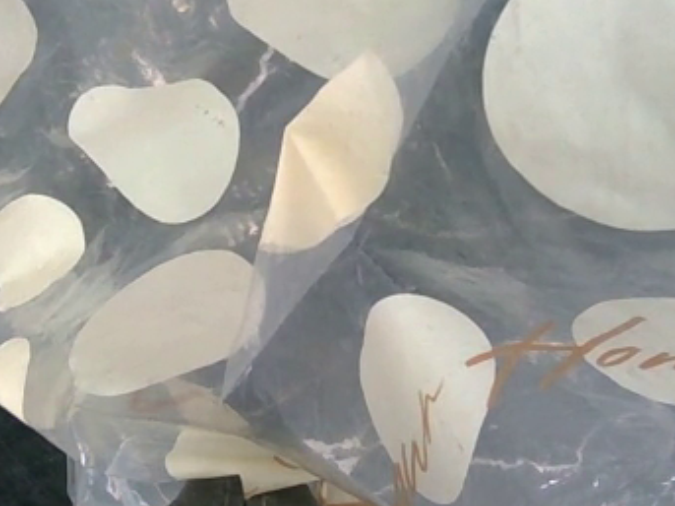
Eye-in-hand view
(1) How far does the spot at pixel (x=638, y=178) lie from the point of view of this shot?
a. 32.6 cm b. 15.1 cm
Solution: b
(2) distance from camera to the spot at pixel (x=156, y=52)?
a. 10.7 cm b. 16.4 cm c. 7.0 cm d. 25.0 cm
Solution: b
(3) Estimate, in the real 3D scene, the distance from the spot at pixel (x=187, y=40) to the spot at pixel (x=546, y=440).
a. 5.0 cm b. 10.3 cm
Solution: b
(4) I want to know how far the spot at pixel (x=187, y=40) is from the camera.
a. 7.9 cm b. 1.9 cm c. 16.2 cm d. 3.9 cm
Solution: c
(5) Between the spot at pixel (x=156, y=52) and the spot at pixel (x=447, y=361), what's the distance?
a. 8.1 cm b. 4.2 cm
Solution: a
